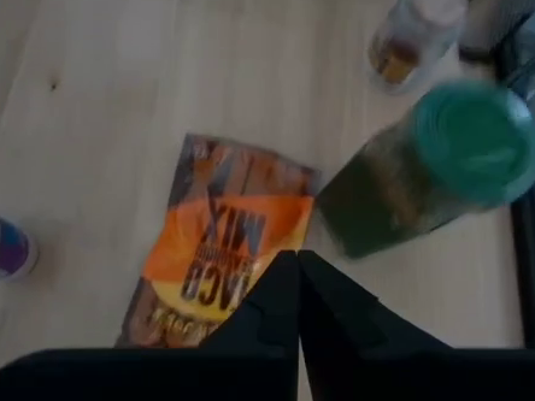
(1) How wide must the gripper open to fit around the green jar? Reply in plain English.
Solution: Around 1.9 in, I'd say.
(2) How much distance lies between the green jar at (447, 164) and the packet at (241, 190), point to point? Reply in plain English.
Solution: Around 4.0 in.
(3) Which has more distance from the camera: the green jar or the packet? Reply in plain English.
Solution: The packet is deeper.
